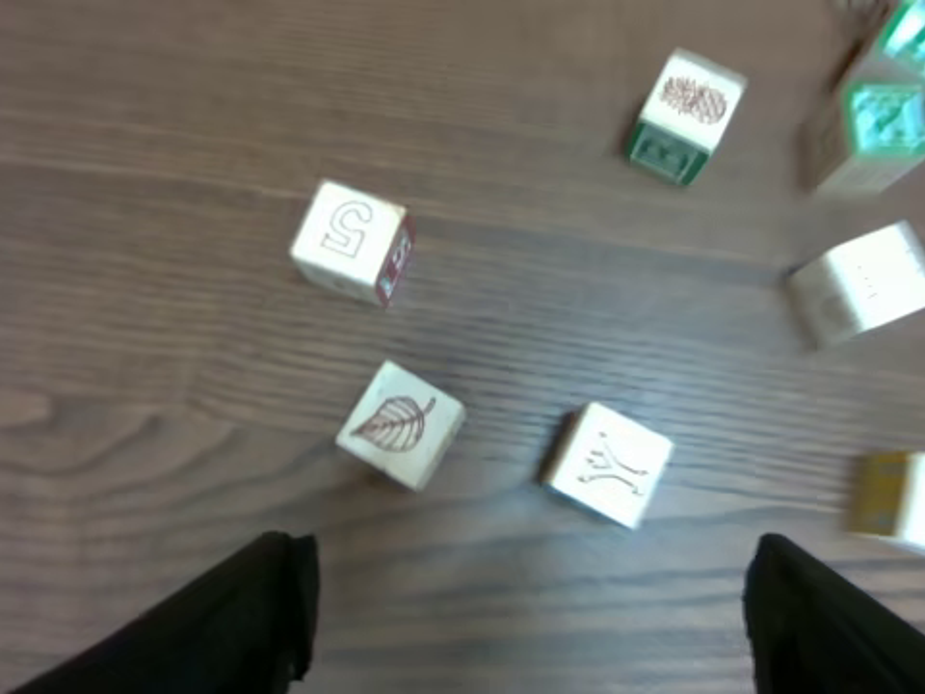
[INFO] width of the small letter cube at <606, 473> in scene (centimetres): 3.2
